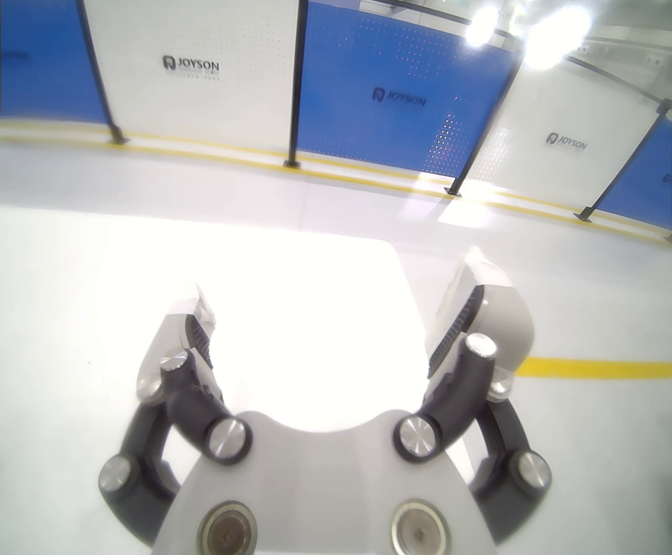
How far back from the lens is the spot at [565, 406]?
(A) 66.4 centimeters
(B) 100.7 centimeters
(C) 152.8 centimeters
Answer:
(B) 100.7 centimeters
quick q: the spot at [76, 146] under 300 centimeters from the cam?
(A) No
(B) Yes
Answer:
(B) Yes
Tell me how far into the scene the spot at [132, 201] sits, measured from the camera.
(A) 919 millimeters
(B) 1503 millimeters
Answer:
(B) 1503 millimeters
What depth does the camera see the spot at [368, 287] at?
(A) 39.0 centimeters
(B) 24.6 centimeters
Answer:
(A) 39.0 centimeters
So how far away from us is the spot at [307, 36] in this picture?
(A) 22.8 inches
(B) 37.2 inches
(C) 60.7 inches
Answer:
(C) 60.7 inches
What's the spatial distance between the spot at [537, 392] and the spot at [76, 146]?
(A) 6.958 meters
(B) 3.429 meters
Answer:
(B) 3.429 meters
